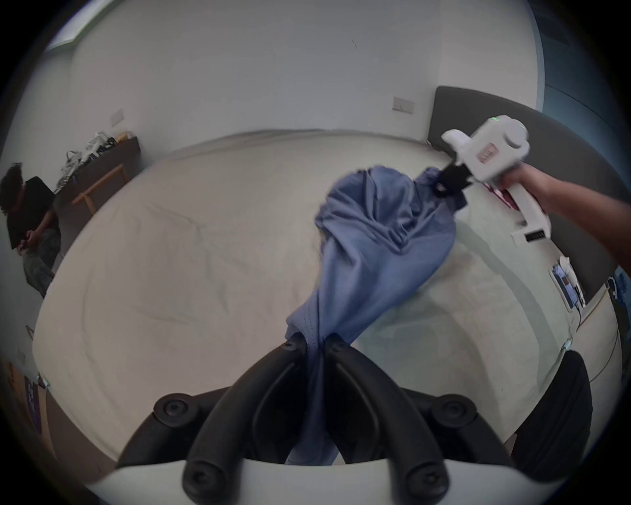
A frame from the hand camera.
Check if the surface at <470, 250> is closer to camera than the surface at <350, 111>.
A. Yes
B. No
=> A. Yes
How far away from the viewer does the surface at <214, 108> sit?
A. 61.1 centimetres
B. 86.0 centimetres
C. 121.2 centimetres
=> B. 86.0 centimetres
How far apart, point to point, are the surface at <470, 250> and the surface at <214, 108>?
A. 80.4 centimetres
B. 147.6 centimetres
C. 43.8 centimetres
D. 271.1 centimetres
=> B. 147.6 centimetres
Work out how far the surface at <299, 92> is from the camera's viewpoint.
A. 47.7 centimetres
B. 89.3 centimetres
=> B. 89.3 centimetres
